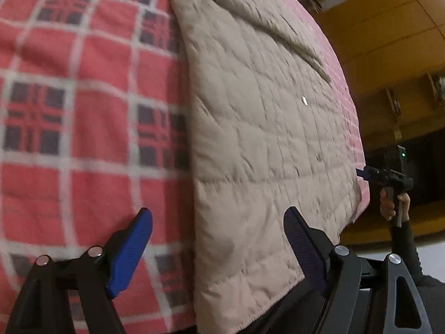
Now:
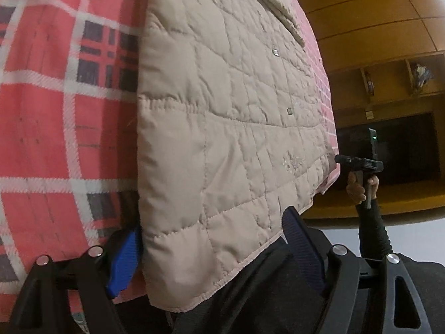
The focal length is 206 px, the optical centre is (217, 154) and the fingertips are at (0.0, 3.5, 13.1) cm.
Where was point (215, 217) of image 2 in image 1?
[253, 266]
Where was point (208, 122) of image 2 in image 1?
[250, 192]
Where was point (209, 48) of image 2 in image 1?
[247, 123]
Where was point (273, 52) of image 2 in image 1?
[302, 100]
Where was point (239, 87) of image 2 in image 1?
[274, 149]
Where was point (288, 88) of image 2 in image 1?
[317, 135]
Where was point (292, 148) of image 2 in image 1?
[321, 193]
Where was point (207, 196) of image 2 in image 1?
[248, 251]
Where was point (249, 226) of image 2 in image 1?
[280, 270]
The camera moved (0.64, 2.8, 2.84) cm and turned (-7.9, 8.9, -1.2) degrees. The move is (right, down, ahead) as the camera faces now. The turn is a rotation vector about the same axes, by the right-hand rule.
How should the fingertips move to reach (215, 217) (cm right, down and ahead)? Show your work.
Same point in image 1: (253, 266)
Lens distortion: too large to triangulate
Depth: about 13.0 cm
Right of the camera = (x - centre x) * depth / focal length = (215 - 217) * 13.0 / 206 = -0.1 cm
Down from the camera = (y - centre y) * depth / focal length = (217 - 154) * 13.0 / 206 = 4.0 cm
Offset = (right, down, depth) - fingertips = (-0.1, 4.0, 13.0) - (0.0, 3.5, 13.1) = (-0.1, 0.5, -0.1) cm
Between the fingers? yes
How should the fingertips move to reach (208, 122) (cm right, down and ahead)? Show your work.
Same point in image 1: (250, 192)
Lens distortion: small
With the camera's turn undone = (250, 192) rotated by (7.9, -8.9, 1.2) degrees = (217, 163)
Disparity in y = 163 - 122 = 41 px
Pixels from centre = 163 - 154 = 9 px
Depth = (focal length * move down - pixels from centre * move ahead) / disparity = (206 * 2.8 - 9 * 2.84) / 41 = (576.8 - 25.56) / 41 = 551.24 / 41 = 13.4 cm
Right of the camera = (x - centre x) * depth / focal length = (208 - 217) * 13.4 / 206 = -0.6 cm
Down from the camera = (y - centre y) * depth / focal length = (122 - 154) * 13.4 / 206 = -2.1 cm
Offset = (right, down, depth) - fingertips = (-0.6, -2.1, 13.4) - (0.0, 3.5, 13.1) = (-0.6, -5.6, 0.3) cm
Between the fingers? no
